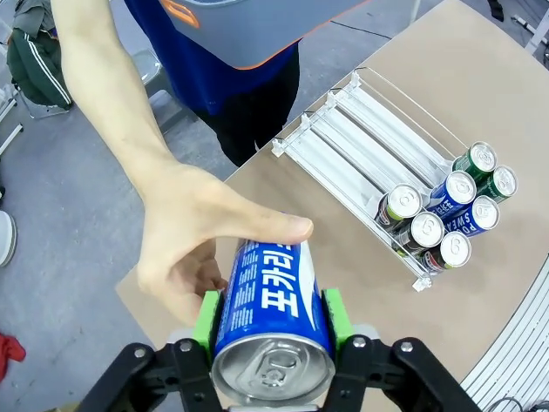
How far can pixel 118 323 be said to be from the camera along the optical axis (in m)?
1.430

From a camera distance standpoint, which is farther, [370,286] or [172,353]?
[370,286]

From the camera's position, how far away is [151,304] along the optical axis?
21.55 inches

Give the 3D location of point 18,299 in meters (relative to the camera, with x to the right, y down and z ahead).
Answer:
(-1.693, 0.614, 1.508)

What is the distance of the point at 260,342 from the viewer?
106 mm

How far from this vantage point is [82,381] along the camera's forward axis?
53.10 inches

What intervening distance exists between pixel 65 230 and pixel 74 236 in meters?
0.090

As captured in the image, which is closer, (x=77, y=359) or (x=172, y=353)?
(x=172, y=353)

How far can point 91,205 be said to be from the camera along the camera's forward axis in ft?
5.331

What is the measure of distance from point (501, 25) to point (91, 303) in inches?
133.43

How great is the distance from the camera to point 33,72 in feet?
4.368

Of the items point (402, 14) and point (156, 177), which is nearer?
point (156, 177)

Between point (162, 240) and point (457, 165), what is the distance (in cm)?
47.4

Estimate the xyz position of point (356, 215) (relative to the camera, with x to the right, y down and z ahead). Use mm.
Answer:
(146, 17, 543)

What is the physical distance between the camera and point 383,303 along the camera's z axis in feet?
1.651

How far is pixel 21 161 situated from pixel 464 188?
2617mm

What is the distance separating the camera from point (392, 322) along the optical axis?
493 millimetres

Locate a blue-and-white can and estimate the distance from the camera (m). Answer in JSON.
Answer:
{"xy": [268, 297], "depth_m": 0.123}
